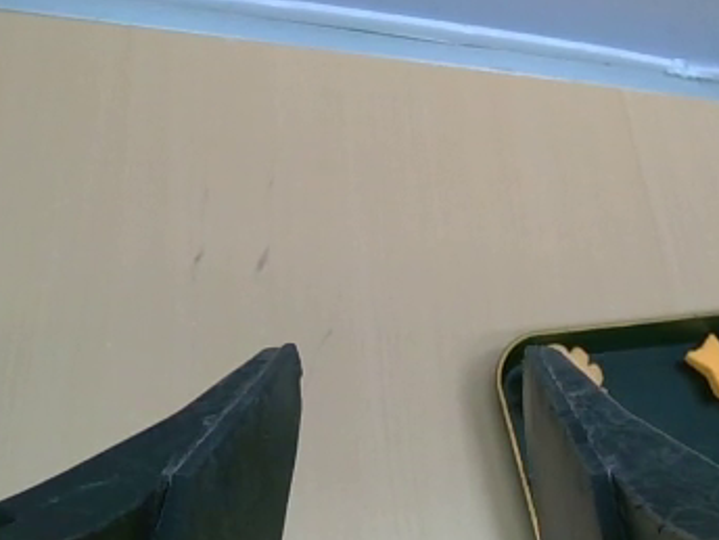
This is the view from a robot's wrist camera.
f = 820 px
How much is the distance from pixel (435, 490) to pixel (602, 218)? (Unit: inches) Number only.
8.3
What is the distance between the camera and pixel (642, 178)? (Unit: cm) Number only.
53.2
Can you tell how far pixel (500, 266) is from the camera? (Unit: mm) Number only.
476
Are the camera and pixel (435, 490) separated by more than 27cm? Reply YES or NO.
YES
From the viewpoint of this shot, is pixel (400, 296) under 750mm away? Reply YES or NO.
YES
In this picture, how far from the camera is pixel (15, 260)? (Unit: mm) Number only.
423
